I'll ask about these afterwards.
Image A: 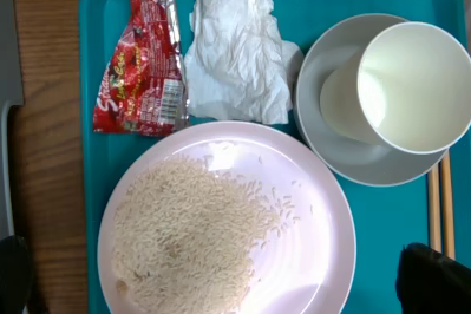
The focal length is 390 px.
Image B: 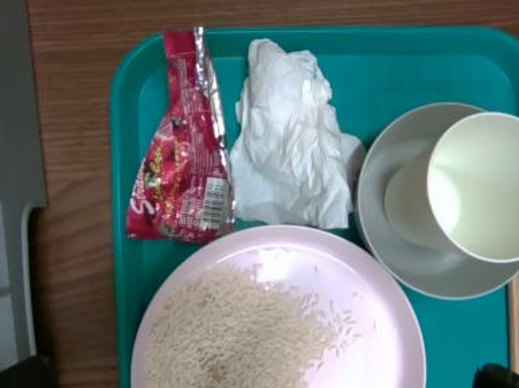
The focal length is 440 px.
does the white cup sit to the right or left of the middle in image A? right
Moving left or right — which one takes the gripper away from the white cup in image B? left
